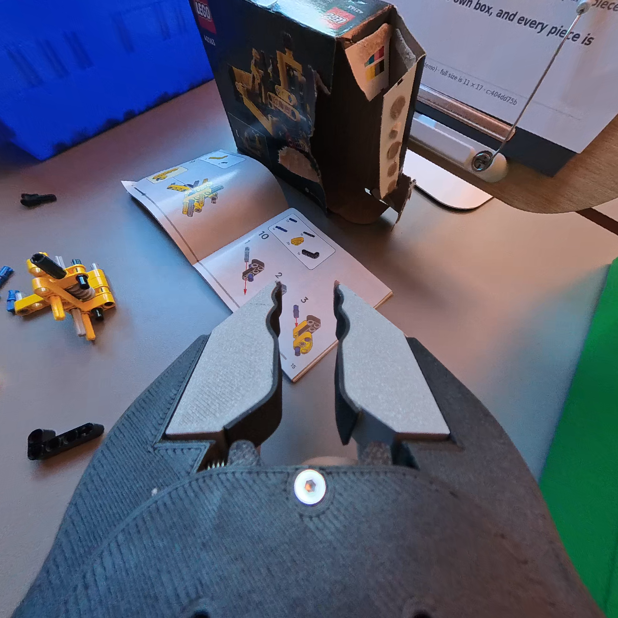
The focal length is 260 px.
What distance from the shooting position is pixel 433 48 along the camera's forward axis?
0.574ft

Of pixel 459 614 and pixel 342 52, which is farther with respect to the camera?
pixel 342 52

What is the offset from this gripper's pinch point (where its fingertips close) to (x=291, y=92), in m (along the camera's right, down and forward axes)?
(-0.011, -0.129, 0.019)

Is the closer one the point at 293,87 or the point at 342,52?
the point at 342,52

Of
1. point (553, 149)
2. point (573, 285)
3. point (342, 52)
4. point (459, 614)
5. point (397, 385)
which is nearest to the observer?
point (459, 614)

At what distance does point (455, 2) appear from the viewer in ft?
0.534

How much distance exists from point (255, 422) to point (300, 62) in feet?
0.623

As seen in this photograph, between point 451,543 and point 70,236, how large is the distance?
0.964 feet

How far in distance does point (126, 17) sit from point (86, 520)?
38.8cm

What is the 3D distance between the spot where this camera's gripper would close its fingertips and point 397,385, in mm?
89

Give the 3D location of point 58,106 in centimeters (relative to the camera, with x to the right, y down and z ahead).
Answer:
(-23.1, -18.7, 24.0)

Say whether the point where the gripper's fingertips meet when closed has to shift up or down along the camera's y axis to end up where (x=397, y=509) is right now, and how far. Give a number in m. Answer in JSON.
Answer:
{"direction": "down", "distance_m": 0.050}

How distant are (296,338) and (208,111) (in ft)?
1.021

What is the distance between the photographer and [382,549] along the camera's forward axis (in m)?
0.042

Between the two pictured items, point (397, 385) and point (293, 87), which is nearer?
point (397, 385)

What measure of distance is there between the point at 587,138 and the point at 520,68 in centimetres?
5.7

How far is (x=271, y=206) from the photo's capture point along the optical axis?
0.226 m

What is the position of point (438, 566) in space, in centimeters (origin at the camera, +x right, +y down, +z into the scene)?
(2.0, 4.0, 4.1)

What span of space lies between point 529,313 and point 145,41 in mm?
439

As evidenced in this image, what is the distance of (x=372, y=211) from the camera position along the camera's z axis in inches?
9.38

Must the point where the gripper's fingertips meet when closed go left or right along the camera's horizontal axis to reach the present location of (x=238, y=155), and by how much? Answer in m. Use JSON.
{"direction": "left", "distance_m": 0.065}

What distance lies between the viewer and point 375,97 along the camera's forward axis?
0.152 metres

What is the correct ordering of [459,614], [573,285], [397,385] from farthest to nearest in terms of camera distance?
1. [573,285]
2. [397,385]
3. [459,614]

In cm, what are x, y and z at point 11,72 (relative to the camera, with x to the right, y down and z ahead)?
(-23.6, -18.7, 20.5)

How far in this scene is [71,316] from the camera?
179 millimetres

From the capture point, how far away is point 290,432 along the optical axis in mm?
151

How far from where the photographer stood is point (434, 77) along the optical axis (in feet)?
0.590
